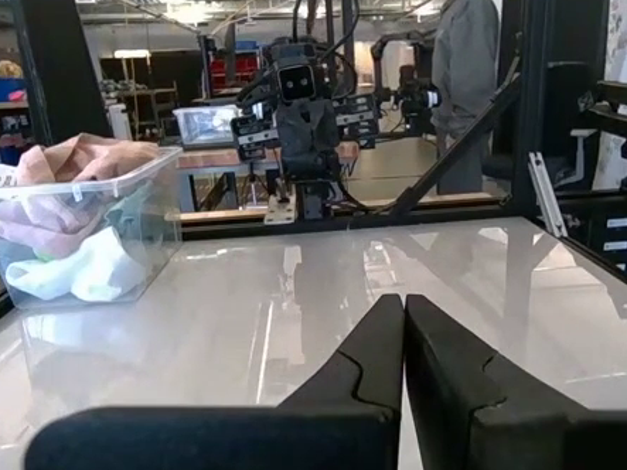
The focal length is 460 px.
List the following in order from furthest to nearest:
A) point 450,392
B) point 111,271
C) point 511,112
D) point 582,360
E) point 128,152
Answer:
point 511,112 → point 128,152 → point 111,271 → point 582,360 → point 450,392

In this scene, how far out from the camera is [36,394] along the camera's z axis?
1.367 feet

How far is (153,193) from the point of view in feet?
2.02

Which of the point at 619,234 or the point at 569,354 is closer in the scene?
the point at 569,354

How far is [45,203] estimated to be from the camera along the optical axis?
49.1cm

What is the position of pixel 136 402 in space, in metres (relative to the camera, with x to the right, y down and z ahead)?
(-0.143, 0.138, 0.391)

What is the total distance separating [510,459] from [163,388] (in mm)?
402

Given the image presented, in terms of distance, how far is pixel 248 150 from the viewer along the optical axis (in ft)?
1.91

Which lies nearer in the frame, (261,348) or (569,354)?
(569,354)

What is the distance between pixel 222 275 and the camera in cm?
63.4

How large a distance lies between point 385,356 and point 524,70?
75.5cm

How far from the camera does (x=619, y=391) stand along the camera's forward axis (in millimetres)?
335

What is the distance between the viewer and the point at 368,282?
0.57 m

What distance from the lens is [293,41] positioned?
2.043 feet

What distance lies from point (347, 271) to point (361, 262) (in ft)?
0.11

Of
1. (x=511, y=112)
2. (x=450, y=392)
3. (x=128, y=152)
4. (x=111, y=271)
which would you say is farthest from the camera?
(x=511, y=112)

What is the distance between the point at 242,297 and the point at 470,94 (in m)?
1.46

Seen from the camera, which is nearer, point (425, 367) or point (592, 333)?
point (425, 367)

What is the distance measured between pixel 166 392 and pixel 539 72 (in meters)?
0.68

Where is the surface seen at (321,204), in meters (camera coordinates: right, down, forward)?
(0.016, -0.051, 0.767)

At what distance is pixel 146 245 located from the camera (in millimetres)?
599

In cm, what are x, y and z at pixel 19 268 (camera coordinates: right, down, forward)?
(-31.6, 3.6, 53.0)

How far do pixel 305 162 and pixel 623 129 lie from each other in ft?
1.82
